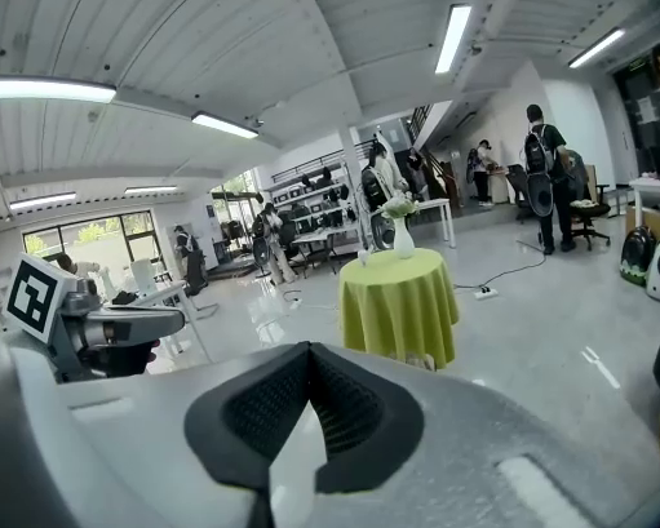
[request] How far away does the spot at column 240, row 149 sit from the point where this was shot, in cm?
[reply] Close to 353.7 cm.
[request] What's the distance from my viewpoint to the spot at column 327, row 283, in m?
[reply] Close to 2.764 m.
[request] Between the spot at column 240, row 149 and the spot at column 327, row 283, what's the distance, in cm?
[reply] Straight line: 341.1 cm.
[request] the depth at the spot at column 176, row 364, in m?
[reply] 1.461 m or so.
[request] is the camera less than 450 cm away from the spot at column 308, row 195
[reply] yes
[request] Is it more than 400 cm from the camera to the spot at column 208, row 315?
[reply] no
